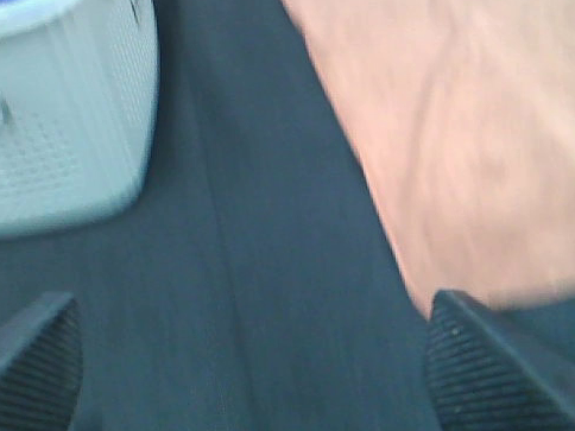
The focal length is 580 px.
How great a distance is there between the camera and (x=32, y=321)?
99mm

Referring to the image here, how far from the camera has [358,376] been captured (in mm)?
382

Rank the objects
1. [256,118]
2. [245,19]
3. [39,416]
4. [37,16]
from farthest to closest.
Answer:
[245,19], [256,118], [37,16], [39,416]

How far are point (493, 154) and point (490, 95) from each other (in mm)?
72

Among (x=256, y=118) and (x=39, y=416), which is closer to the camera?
(x=39, y=416)

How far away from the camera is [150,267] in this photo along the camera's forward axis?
441mm

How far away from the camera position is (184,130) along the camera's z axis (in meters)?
0.53

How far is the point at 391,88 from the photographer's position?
21.50 inches

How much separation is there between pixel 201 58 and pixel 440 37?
0.791 ft

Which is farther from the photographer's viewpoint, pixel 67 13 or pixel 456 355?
pixel 67 13

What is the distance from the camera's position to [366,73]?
561 mm

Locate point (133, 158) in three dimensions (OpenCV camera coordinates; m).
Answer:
(-0.124, -0.046, 0.466)

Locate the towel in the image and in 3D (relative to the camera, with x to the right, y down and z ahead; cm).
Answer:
(468, 112), at (15.8, -9.1, 52.0)

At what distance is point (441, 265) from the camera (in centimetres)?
42.8

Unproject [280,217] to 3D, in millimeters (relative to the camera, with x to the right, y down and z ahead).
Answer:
(-5, 2, 463)

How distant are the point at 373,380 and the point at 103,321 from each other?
0.621 feet

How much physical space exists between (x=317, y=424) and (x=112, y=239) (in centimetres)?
21.1

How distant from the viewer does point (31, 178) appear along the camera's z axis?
427 millimetres
